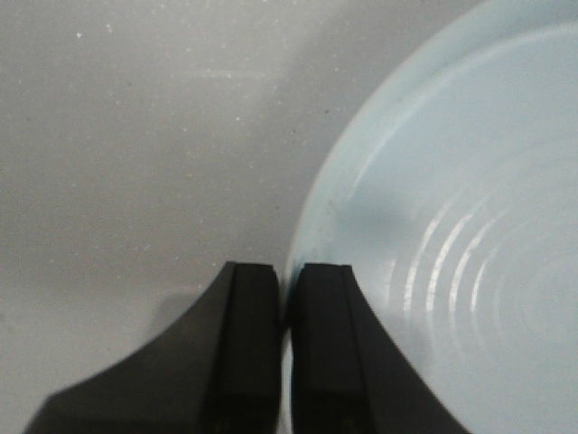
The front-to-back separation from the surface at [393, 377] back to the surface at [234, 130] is 4.9 centimetres.
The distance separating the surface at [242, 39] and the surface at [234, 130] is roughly 2.4 centimetres.
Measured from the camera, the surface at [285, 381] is 11.5 centimetres away.
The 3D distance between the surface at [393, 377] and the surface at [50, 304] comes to 10.4 centimetres.
